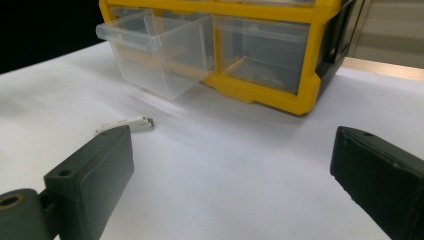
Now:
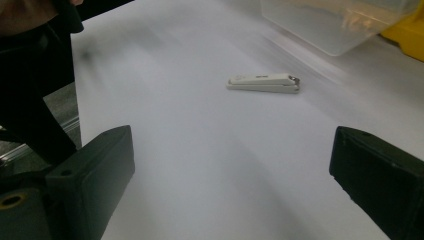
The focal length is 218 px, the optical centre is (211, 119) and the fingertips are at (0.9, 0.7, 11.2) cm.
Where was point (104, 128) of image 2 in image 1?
out of view
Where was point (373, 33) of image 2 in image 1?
[196, 81]
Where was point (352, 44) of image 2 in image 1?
[183, 89]
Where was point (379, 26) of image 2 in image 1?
[198, 77]
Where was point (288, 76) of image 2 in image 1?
[142, 117]
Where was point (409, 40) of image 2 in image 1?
[219, 85]
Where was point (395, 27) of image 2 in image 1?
[209, 78]
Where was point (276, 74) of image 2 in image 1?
[133, 117]
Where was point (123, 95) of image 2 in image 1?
out of view
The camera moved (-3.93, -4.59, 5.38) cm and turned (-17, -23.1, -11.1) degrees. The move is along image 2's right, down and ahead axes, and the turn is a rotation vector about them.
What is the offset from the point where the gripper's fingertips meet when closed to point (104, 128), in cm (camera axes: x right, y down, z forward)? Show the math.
Same point in image 1: out of view, so can't triangulate
Depth by eye ~ 23.1 cm
Right of the camera = (x - centre x) * depth / focal length = (104 - 211) * 23.1 / 218 = -11.3 cm
Down from the camera = (y - centre y) * depth / focal length = (128 - 119) * 23.1 / 218 = 1.0 cm
From the fingertips = (right, down, depth) - fingertips = (-11.3, 1.0, 23.1) - (0.9, 0.7, 11.2) = (-12.2, 0.3, 11.9) cm
Would the fingertips close on that exact spot? no
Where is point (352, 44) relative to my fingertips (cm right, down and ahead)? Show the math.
Same point in image 1: (183, 89)
Lens distortion: small
Without the rotation = (183, 89) rotated by (17, 23.1, 11.1) degrees = (289, 19)
Disparity in x = 289 - 352 = -63 px
Pixels from centre = 289 - 211 = 78 px
Depth = (focal length * move right - pixels from centre * move ahead) / disparity = (218 * (-3.93) - 78 * 5.38) / (-63) = (-856.74 - 419.64) / (-63) = -1276.38 / (-63) = 20.3 cm
Right of the camera ~ 13.3 cm
Down from the camera ~ -7.1 cm
From the fingertips = (right, down, depth) - fingertips = (13.3, -7.1, 20.3) - (0.9, 0.7, 11.2) = (12.4, -7.8, 9.1) cm
Would the fingertips close on that exact spot? no
